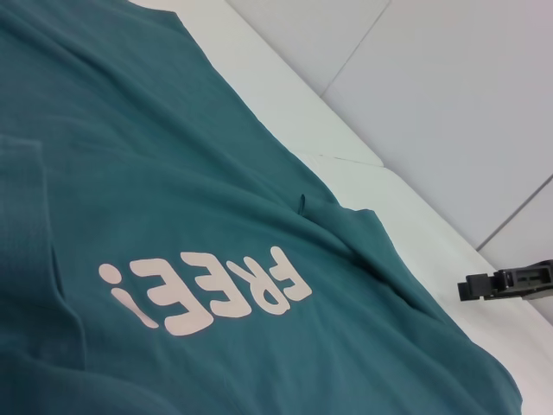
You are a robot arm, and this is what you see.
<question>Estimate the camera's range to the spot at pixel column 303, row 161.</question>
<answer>The camera's distance to the spot at pixel column 303, row 161 comes out to 62.6 cm.</answer>
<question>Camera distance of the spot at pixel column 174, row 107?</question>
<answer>The distance from the camera to the spot at pixel column 174, row 107 is 49.5 cm.</answer>
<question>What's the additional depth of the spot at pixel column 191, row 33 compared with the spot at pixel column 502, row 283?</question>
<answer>Behind the spot at pixel column 502, row 283, at a greater camera distance, sits the spot at pixel column 191, row 33, by 22.4 cm.</answer>
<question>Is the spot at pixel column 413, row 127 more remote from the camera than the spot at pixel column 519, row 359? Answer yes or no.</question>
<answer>Yes.</answer>
